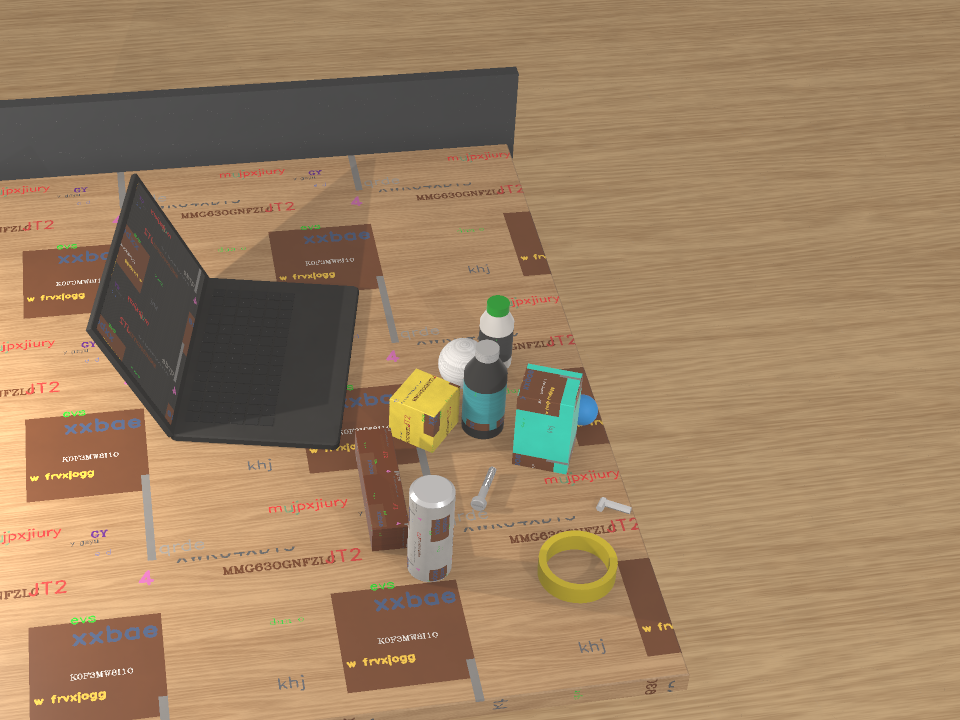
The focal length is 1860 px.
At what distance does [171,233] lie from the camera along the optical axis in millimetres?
2501

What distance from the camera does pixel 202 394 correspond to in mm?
2394

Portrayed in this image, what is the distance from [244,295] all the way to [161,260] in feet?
0.468

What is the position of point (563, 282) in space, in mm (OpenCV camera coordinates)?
(165, -153, 3670)

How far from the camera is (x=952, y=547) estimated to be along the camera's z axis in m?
3.187

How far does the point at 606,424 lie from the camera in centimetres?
337.3

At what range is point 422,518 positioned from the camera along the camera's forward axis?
6.945 feet

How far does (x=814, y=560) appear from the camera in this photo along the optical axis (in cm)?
314.9

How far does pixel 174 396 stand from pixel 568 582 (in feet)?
1.883

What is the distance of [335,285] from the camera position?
8.436ft

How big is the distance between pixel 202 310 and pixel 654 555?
0.998 m

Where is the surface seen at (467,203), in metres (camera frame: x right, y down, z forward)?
(-0.019, -0.232, 2.745)

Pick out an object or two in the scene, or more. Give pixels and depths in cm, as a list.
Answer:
- bottle (484, 392): 232.1 cm
- box (381, 489): 224.7 cm

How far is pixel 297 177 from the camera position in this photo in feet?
9.099

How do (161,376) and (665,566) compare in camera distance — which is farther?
(665,566)

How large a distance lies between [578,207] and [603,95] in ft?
1.397

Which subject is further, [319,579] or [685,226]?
[685,226]

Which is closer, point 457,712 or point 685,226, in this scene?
point 457,712
